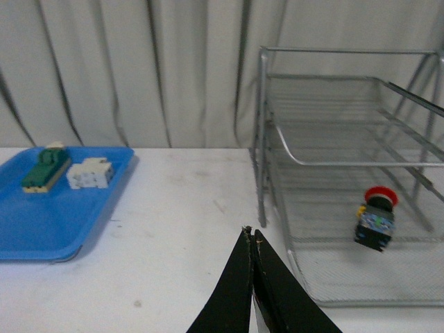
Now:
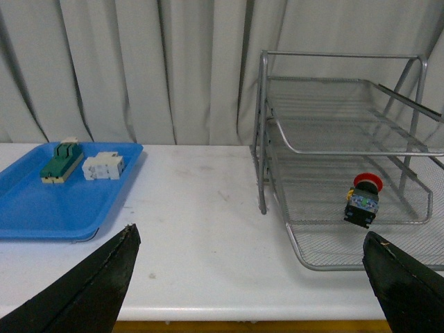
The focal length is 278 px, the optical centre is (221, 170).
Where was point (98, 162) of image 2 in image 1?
[84, 170]
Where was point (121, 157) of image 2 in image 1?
[109, 164]
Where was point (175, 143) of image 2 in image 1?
[170, 146]
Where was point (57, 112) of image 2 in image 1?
[42, 114]
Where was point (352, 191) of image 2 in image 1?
[363, 208]
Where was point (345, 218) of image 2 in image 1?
[355, 240]
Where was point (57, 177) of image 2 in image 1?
[40, 186]
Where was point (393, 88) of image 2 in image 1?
[405, 86]
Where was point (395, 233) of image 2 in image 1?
[409, 250]
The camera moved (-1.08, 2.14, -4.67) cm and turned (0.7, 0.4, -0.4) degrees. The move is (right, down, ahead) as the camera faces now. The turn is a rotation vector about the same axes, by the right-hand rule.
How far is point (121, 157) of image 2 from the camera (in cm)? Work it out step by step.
Match in image 1: (109, 164)
Lens distortion: small
Without the rotation = (109, 164) rotated by (-0.7, -0.4, 0.4) degrees = (107, 167)
Disparity in x = 107 - 121 = -14 px
Pixels from centre = 107 - 221 = -114 px
Depth = (focal length × move right - pixels from centre × move ahead) / disparity = (278 × (-1.08) - (-114) × (-4.67)) / (-14) = (-300.24 - 532.38) / (-14) = -832.62 / (-14) = 59.5 cm
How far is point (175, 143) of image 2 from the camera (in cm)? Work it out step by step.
Match in image 1: (170, 146)
Lens distortion: small
Without the rotation = (170, 146) rotated by (-0.7, -0.4, 0.4) degrees = (168, 149)
Disparity in x = 168 - 175 = -7 px, too small to triangulate
Depth ≈ 73.8 cm
